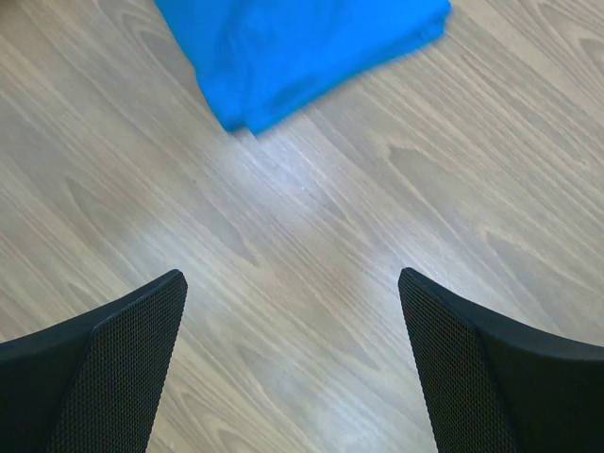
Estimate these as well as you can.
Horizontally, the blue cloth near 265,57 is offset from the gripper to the left.
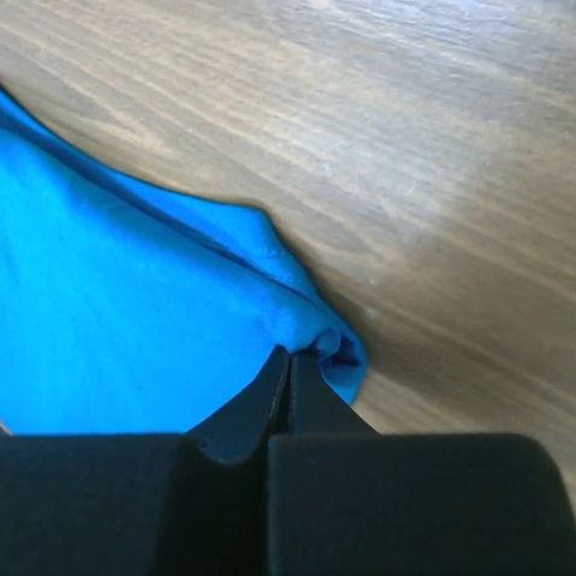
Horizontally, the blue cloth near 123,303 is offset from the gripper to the left.
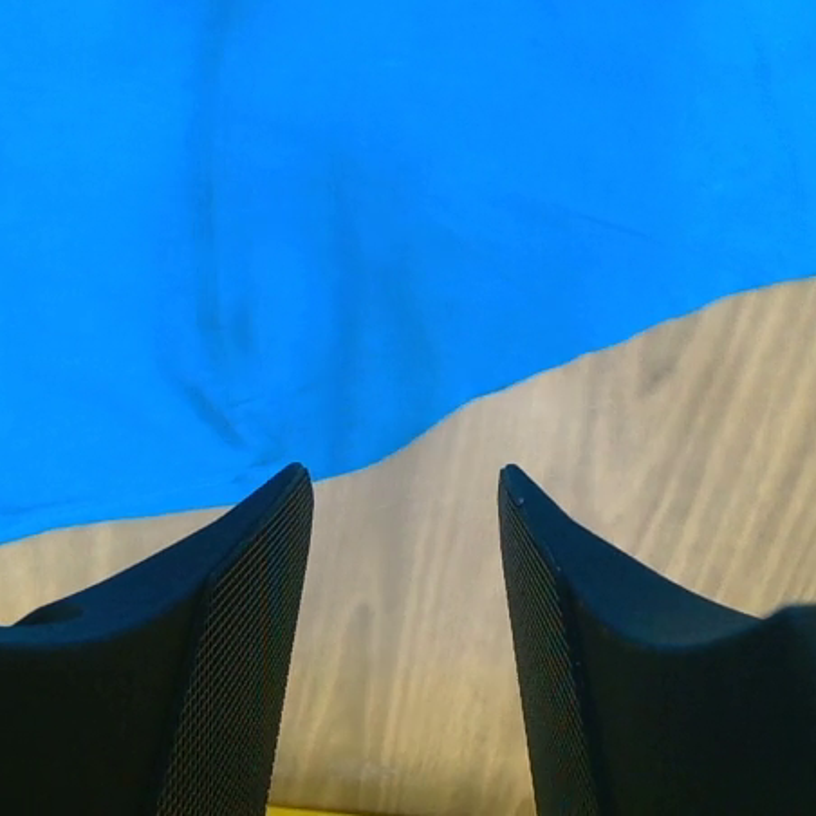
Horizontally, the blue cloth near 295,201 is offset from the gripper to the left.
